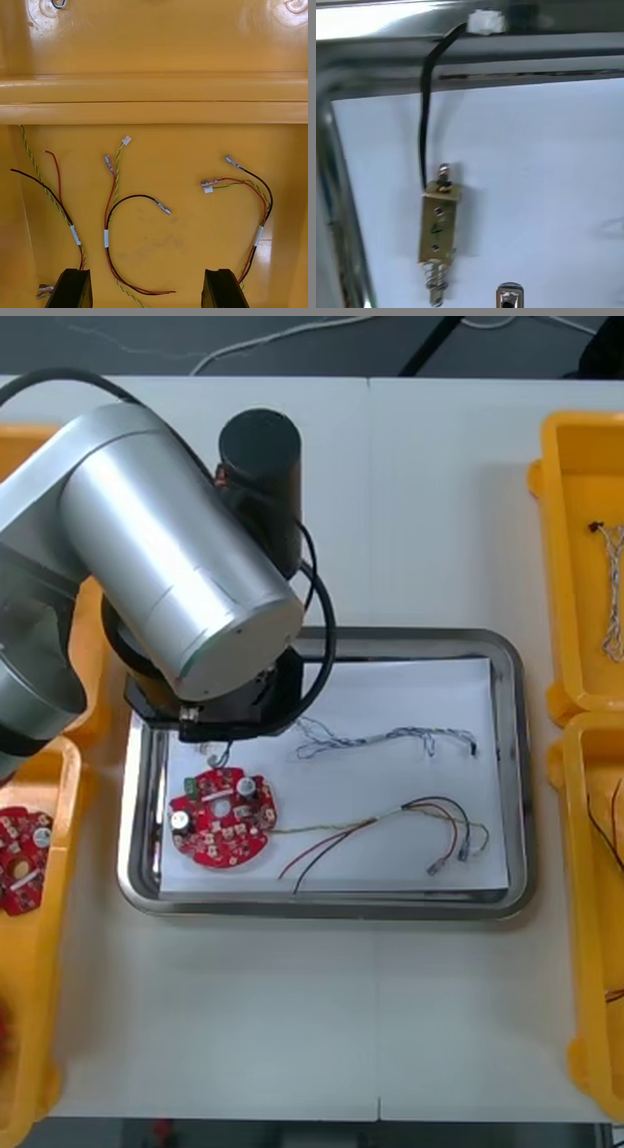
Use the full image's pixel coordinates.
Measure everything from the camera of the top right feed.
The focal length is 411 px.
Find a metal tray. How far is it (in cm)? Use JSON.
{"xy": [589, 4], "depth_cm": 11.7}
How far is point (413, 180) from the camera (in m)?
0.164
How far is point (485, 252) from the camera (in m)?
0.174
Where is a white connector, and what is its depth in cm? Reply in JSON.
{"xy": [488, 22], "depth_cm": 11.9}
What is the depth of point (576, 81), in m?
0.152
